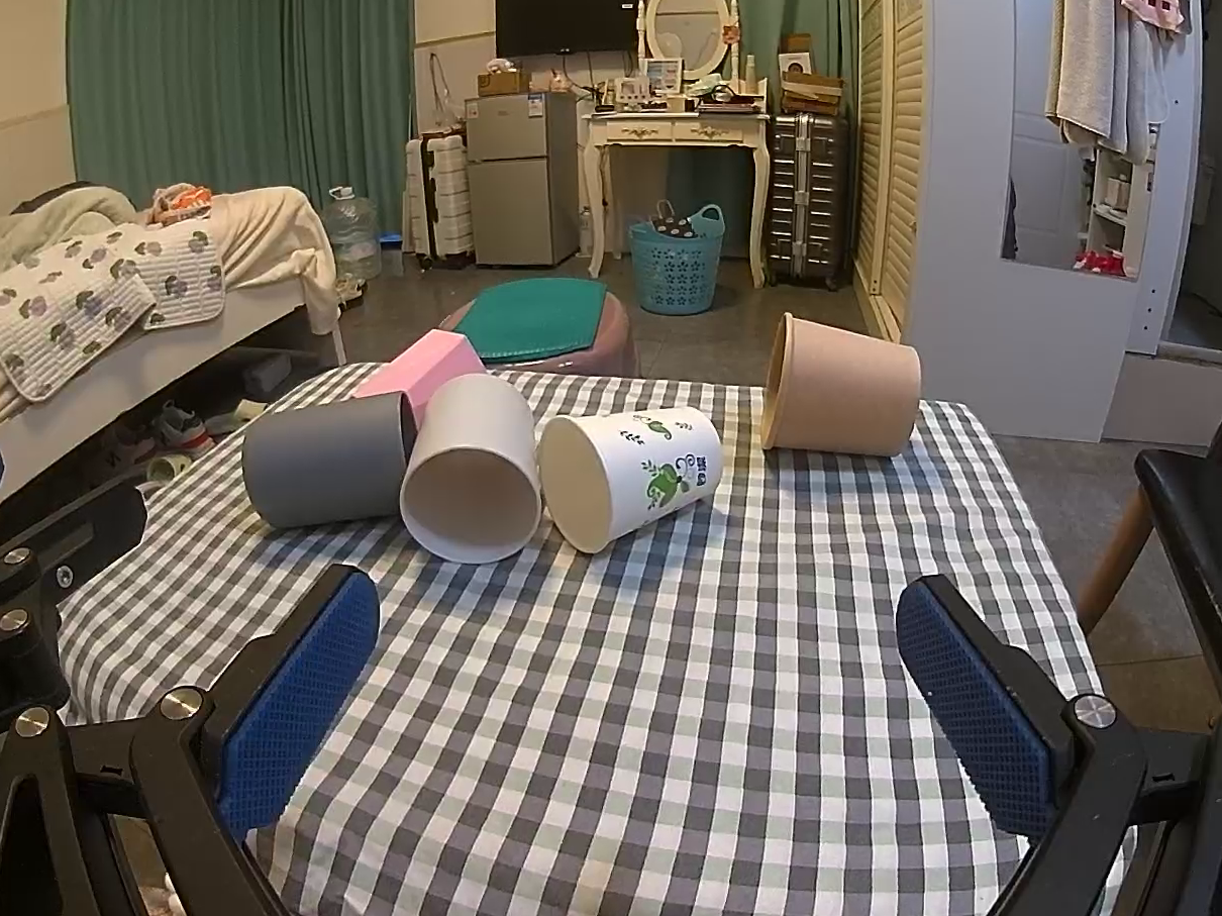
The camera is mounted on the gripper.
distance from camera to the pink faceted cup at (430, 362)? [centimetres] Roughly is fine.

42 cm, roughly.

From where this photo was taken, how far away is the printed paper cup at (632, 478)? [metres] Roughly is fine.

Around 0.30 m.

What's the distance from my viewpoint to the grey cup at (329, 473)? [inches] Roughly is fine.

About 12 in from the camera.

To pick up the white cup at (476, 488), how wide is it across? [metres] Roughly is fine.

Close to 0.06 m.

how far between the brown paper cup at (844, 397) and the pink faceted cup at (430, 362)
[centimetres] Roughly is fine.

It comes to 28 cm.

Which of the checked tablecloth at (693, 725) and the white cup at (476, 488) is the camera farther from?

The white cup, I'd say.

